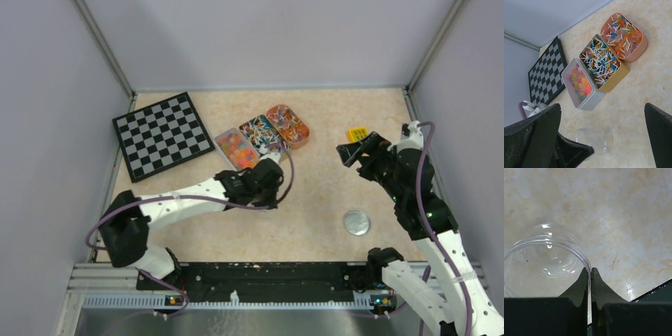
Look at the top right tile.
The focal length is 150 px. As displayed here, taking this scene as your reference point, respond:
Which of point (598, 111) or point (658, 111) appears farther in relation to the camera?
point (598, 111)

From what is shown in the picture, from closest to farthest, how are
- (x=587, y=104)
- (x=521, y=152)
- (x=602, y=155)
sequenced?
(x=521, y=152), (x=602, y=155), (x=587, y=104)

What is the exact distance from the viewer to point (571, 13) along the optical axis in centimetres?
73.6

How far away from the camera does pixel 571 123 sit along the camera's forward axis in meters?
0.605

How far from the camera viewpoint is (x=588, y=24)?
0.686 meters

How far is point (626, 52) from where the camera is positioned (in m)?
0.445

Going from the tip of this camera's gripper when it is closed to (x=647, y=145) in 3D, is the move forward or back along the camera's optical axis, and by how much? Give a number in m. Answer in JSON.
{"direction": "forward", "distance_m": 0.220}

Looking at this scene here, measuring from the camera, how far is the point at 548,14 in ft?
2.479

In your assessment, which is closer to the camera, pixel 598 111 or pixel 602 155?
pixel 602 155

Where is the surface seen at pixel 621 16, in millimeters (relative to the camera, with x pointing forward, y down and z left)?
(496, -224, -112)

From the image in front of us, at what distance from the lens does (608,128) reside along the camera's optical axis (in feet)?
1.538

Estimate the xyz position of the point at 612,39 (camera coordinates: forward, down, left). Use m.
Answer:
(0.503, -0.149, -0.084)

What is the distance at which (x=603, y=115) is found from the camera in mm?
495

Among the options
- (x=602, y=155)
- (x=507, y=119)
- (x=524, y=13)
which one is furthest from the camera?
(x=507, y=119)

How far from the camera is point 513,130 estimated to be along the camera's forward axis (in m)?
0.085

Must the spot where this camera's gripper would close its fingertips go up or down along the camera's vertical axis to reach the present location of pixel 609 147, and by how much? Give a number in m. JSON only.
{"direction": "down", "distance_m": 0.169}

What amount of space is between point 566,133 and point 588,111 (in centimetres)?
14.0

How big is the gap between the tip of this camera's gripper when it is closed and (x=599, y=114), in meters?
0.371

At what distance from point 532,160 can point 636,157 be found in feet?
1.184

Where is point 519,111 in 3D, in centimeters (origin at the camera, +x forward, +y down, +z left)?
(89.0, 15.1, 37.6)

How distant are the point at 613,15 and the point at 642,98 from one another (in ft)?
0.994

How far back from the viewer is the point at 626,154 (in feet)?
1.327

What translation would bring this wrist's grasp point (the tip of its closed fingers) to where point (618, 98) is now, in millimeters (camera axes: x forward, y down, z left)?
(322, 25, -82)

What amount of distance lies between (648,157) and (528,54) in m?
0.904

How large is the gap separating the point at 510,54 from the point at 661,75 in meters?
0.844

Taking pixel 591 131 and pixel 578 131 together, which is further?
pixel 578 131
